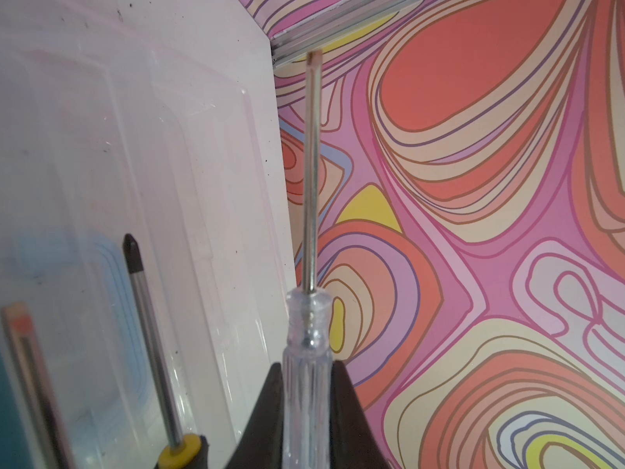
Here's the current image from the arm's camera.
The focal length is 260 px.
Prompt: Camera distance of the surface at [64, 105]?
Response: about 0.168 m

Prompt: Please give distance of the surface at [40, 15] from the surface at [109, 147].
Response: about 0.081 m

Prompt: what depth is the surface at [344, 289] at
Response: about 0.489 m

Prompt: Which one is more distant from the lens: the surface at [483, 187] or the surface at [109, 147]?
Response: the surface at [483, 187]

Prompt: Compared with the surface at [549, 38], is the surface at [40, 15] closer to the camera? Write 1 for yes and 0 for no.
Response: 1

